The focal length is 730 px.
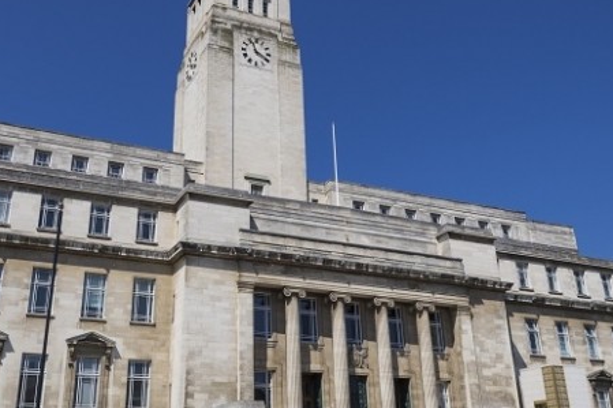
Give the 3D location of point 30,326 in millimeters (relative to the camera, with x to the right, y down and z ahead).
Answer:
(-13406, 5990, 34679)

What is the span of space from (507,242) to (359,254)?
14387 millimetres

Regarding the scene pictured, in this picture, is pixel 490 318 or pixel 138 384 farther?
pixel 490 318

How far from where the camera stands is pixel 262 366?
124ft

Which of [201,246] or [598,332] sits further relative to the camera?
[598,332]

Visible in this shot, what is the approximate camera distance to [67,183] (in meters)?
38.0

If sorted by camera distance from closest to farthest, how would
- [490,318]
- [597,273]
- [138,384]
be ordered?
[138,384] < [490,318] < [597,273]

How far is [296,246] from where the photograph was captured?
40.5 m

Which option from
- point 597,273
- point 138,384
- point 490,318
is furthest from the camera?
point 597,273

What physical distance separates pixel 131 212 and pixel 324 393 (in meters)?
14.1

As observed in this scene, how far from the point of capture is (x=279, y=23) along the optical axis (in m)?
58.6

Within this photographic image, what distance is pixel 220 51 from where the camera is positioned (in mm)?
53888

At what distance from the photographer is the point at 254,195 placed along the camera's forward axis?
138ft

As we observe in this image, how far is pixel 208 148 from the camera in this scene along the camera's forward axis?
168ft

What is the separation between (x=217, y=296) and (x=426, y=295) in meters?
12.9

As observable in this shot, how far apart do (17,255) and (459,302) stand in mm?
25161

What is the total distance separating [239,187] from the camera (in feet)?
169

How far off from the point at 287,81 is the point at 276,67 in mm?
1387

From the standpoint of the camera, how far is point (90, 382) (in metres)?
35.2

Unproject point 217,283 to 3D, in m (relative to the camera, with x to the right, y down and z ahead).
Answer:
(-4.60, 4.08, 37.53)

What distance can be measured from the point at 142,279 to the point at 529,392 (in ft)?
80.9

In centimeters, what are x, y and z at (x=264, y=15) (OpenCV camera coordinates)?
(-346, -1539, 5875)

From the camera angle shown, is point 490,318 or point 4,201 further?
point 490,318
